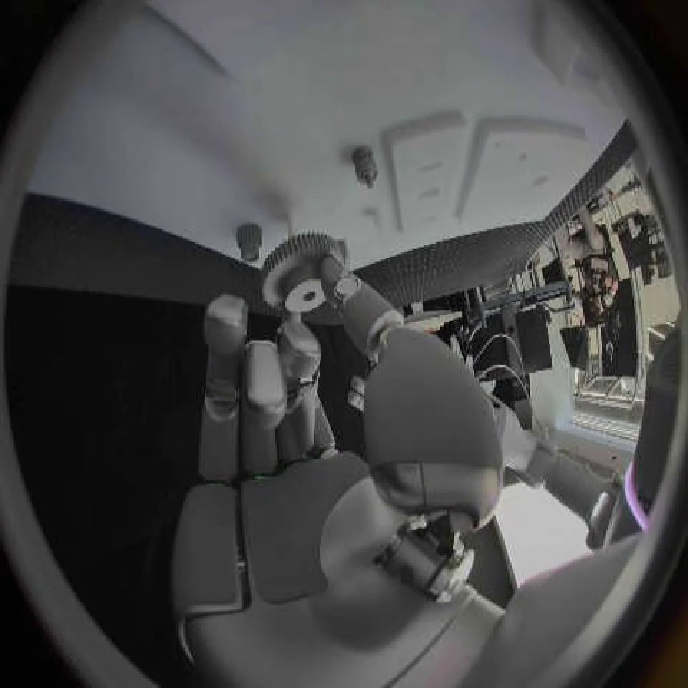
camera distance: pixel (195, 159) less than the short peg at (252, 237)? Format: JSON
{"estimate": true}
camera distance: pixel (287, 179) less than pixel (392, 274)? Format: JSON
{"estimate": true}
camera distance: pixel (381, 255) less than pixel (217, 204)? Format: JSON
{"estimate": false}
